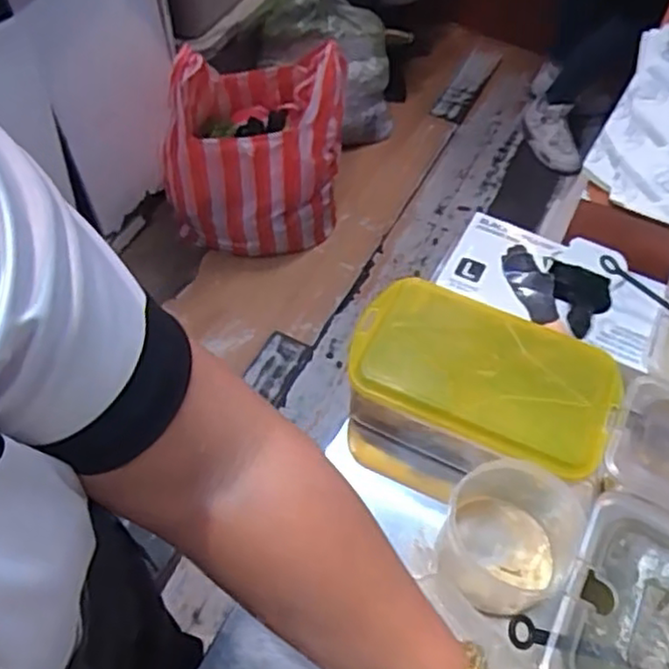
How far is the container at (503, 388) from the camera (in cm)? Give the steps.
Edges: (349, 345), (606, 446)
Physical size ≈ 25.8 cm
Size in pixels = √((606 - 349)² + (446 - 345)²) = 276 px
Focal length ≈ 690 px
Depth = focal length × physical size / size in pixels = 690 × 25.8 / 276 = 64.5 cm
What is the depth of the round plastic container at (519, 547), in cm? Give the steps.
Edges: (507, 458), (507, 616)
Physical size ≈ 12.9 cm
Size in pixels = 616 - 458 = 158 px
Depth = focal length × physical size / size in pixels = 690 × 12.9 / 158 = 56.3 cm
